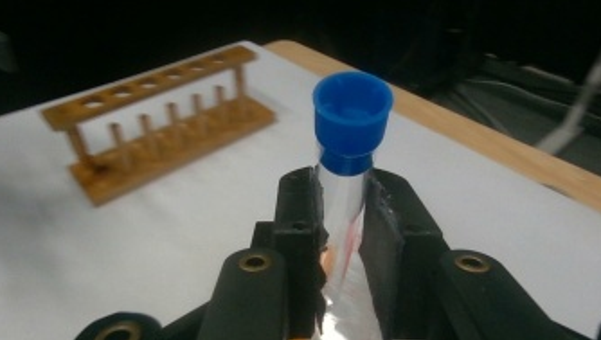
Q: Distance from camera: which is greater, the blue-capped test tube at (351, 146) or pixel (575, 142)?
A: Pixel (575, 142)
Q: Let me know the depth of pixel (323, 181). Answer in mm.
A: ~84 mm
Q: Can you estimate how far pixel (533, 265) is from the blue-capped test tube at (351, 146)? Answer in mm.
A: ~349 mm
Q: Can you see whether pixel (531, 94) or pixel (533, 265) is farther from the camera?
A: Pixel (531, 94)
Q: Now find how far pixel (575, 142) is from pixel (323, 181). Answer in mm.
A: ~1893 mm
Q: What's farther from the viewpoint: pixel (510, 300) or pixel (598, 151)?
A: Pixel (598, 151)
